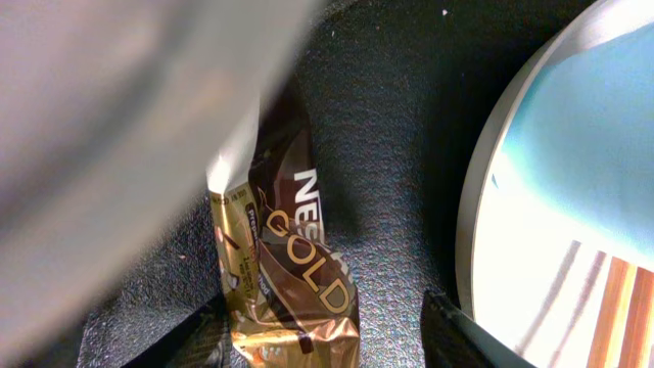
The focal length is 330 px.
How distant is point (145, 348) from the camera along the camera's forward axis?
0.321ft

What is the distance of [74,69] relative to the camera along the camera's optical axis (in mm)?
81

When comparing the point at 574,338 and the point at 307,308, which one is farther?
the point at 574,338

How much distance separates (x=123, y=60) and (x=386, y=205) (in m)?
0.09

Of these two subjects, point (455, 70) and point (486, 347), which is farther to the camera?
point (455, 70)

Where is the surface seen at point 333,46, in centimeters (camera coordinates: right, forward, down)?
(0.2, 10.2, -4.3)

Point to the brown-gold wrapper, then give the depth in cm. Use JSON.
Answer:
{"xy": [291, 267], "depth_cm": 8.1}

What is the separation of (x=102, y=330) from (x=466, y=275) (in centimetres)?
11.3

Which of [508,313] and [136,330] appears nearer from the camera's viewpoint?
[136,330]

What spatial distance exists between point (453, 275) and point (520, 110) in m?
0.06

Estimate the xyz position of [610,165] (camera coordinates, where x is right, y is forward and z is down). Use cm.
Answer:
(6.4, 7.4, -0.4)

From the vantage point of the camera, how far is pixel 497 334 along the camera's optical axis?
13.1 cm

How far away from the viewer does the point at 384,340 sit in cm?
12.0

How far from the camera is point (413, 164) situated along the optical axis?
4.55 inches

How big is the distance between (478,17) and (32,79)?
133 mm

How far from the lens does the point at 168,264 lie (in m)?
0.10

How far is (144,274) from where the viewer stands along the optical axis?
9.6 centimetres

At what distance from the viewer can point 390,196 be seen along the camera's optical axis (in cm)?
11.5
